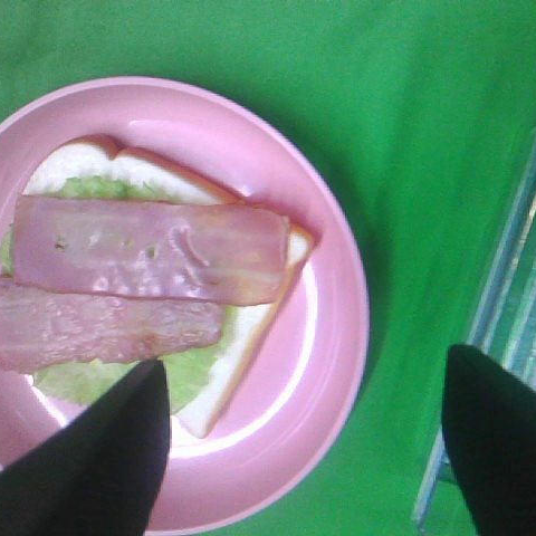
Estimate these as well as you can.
Operator: Lining up with the plate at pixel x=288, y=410 — what's the left/right and up/down move for the gripper? No need to be exact.
Robot: Slide 0.00 meters left and 0.10 meters down.
Operator: So how far away from us is the plate in this picture? No need to be exact.
Robot: It's roughly 0.27 meters from the lens.
